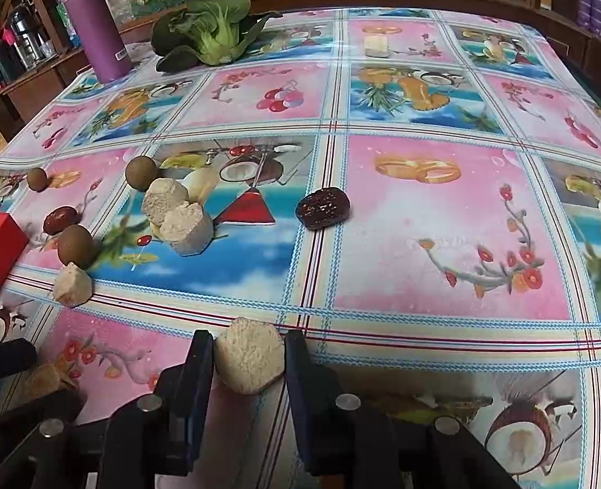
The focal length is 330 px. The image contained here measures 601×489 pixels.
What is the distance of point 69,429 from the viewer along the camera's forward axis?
5.9 centimetres

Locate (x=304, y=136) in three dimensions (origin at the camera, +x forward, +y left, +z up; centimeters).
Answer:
(21.9, -0.4, 7.4)

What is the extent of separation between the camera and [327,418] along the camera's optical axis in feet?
0.248

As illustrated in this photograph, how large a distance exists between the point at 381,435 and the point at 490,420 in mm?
68

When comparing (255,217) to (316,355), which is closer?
(316,355)

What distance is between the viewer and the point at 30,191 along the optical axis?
24.0cm

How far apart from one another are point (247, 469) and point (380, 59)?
0.362 meters

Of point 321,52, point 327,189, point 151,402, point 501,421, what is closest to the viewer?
point 151,402

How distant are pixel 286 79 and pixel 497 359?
11.06 inches

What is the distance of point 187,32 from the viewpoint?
30.0 cm

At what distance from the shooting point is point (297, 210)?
163 millimetres

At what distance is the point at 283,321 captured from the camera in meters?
0.137

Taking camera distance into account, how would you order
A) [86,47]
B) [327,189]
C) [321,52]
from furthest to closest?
[86,47] → [321,52] → [327,189]

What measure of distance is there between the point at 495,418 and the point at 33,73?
1738mm

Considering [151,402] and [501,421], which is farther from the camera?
[501,421]

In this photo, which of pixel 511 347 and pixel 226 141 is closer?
pixel 511 347

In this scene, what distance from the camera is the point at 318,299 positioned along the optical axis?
0.466ft

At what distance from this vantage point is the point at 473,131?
0.693 ft

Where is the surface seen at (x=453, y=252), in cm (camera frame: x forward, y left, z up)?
(14.9, -7.5, -0.4)

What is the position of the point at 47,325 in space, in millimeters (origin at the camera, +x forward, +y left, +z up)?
(143, 141, -46)

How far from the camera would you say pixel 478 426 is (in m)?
0.099

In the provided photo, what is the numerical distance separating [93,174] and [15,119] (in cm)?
209.7

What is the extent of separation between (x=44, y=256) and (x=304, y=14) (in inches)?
18.81
